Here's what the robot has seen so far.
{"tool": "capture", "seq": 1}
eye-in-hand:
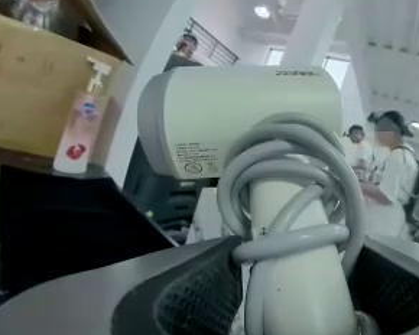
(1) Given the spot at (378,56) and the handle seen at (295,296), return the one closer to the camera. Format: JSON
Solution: {"value": "handle seen at (295,296)"}
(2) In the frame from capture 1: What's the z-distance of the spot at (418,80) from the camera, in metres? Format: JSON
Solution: {"value_m": 2.07}
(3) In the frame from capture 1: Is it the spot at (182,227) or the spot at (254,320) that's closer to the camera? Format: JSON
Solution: {"value": "spot at (254,320)"}
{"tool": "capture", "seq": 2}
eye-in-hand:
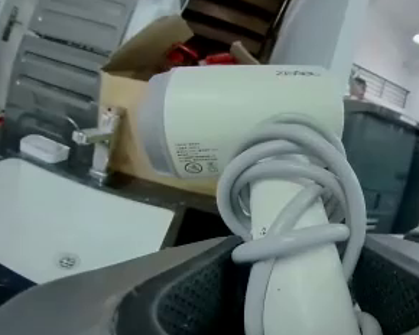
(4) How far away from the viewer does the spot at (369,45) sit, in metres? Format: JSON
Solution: {"value_m": 2.19}
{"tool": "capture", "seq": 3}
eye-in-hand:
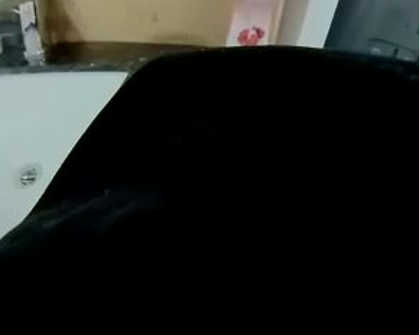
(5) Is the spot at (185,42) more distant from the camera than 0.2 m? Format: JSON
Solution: {"value": true}
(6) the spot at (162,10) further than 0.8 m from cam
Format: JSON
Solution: {"value": false}
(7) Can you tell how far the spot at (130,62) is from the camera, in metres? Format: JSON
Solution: {"value_m": 0.35}
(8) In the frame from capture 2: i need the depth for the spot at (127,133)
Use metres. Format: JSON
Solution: {"value_m": 0.60}
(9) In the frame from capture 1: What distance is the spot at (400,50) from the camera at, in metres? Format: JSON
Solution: {"value_m": 1.78}
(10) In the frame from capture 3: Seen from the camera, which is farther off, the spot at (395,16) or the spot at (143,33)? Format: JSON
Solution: {"value": "spot at (395,16)"}
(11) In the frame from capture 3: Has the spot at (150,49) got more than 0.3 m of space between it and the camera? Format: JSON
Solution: {"value": true}
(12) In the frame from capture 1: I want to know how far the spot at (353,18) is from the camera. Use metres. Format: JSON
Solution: {"value_m": 1.56}
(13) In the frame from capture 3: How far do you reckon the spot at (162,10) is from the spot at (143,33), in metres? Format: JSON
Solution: {"value_m": 0.06}
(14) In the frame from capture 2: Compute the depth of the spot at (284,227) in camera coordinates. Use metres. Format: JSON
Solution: {"value_m": 0.08}
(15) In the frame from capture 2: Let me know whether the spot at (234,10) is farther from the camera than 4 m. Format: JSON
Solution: {"value": false}
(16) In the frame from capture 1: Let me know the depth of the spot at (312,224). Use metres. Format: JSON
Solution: {"value_m": 0.08}
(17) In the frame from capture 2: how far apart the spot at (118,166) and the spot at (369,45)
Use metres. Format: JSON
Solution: {"value_m": 3.34}
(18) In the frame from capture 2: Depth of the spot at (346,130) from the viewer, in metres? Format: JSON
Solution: {"value_m": 0.91}
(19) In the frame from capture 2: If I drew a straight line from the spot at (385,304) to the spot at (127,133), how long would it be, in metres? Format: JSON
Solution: {"value_m": 0.62}
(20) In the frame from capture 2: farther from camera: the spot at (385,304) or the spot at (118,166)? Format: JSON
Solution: {"value": "spot at (118,166)"}
